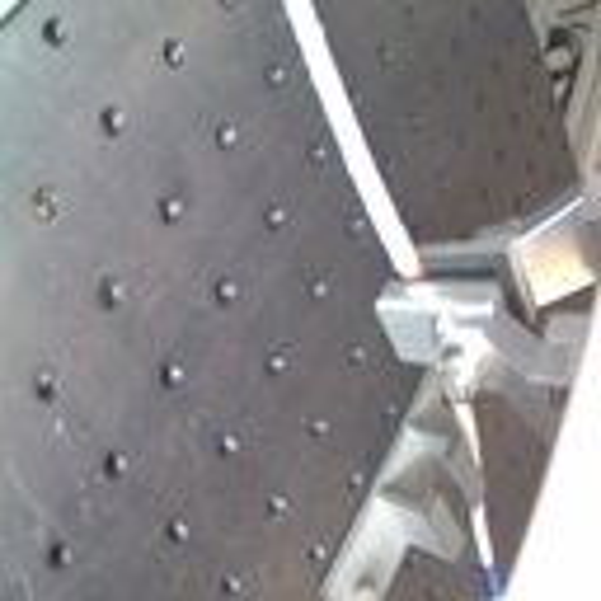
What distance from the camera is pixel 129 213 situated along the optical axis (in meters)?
0.128

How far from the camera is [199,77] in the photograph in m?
0.139

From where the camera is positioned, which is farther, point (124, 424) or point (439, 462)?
point (439, 462)

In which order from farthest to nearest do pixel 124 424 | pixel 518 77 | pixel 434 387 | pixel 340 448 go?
pixel 518 77 → pixel 434 387 → pixel 340 448 → pixel 124 424

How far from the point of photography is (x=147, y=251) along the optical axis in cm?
13.1

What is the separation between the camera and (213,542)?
0.144 metres

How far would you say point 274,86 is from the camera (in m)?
0.157

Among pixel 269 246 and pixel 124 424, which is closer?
pixel 124 424

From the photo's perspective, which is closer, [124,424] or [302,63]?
[124,424]

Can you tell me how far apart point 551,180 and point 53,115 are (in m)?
0.267

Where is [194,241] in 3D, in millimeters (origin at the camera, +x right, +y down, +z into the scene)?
(-29, -13, 139)

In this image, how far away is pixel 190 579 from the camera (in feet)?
0.456

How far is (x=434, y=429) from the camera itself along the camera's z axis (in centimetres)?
18.2

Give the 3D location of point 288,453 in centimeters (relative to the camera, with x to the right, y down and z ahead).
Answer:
(-0.3, 3.6, 15.9)

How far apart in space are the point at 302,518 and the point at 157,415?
0.059 metres

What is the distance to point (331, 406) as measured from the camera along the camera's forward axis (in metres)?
0.169

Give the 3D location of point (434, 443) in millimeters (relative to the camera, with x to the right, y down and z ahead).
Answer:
(52, 40, 182)

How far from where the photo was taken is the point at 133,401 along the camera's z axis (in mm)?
129

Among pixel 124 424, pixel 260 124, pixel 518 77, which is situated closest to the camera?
pixel 124 424

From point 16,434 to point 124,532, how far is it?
3.6cm

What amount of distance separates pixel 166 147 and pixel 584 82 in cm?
44.8

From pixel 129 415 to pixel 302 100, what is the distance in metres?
0.093

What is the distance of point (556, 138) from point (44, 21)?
0.281 m
